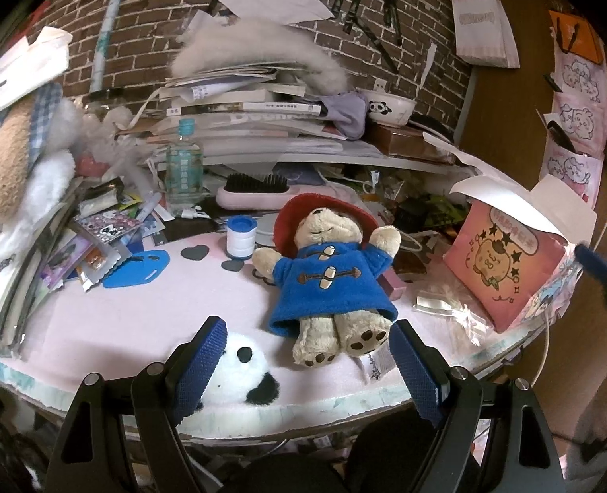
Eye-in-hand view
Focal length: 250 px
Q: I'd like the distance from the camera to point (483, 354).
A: 18.3 cm
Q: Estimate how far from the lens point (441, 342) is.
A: 19.0 cm
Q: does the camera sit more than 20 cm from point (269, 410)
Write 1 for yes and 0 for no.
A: 0
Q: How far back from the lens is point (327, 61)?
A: 41.5 cm
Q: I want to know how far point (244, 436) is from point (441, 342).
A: 18.5 cm
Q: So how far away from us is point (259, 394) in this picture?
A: 13.2 cm
